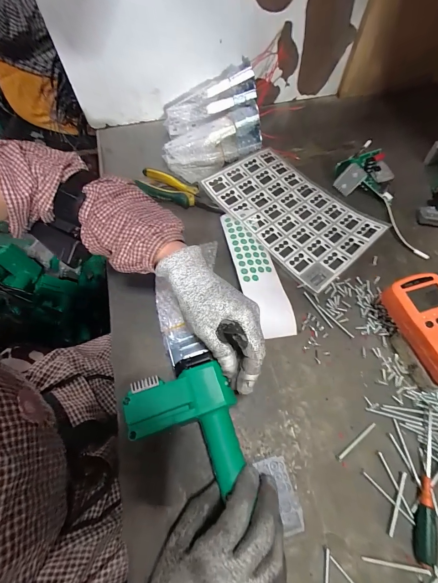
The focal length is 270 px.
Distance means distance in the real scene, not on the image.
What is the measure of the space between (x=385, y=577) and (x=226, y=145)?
1.989 ft

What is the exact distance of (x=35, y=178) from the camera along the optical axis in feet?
0.97

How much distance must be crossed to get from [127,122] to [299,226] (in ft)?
1.39

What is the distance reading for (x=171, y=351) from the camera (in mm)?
332

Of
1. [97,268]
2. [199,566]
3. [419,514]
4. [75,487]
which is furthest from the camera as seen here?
[97,268]

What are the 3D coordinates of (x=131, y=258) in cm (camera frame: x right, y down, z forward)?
(-9.7, -3.7, 30.2)

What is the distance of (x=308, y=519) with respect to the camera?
0.930ft

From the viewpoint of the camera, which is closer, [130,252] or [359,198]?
[130,252]

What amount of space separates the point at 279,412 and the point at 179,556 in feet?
0.54

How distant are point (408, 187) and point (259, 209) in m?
0.27

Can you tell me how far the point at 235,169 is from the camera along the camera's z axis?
0.48 m

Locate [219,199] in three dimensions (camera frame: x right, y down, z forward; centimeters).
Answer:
(0.0, -15.3, 45.6)

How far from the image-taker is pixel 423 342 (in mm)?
307

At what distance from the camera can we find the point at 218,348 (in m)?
0.29

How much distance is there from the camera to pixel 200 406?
0.28 meters

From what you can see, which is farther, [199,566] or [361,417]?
[361,417]

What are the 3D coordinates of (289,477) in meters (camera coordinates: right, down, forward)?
(0.077, 0.203, 0.299)

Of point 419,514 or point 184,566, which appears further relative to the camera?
point 419,514

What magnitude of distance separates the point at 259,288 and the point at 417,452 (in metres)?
0.26

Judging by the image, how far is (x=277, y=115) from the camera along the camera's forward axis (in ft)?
1.99

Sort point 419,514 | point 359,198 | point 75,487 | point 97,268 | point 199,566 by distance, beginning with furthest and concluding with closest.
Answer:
point 97,268 → point 359,198 → point 75,487 → point 419,514 → point 199,566

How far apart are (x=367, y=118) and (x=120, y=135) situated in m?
0.51

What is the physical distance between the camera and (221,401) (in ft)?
0.94
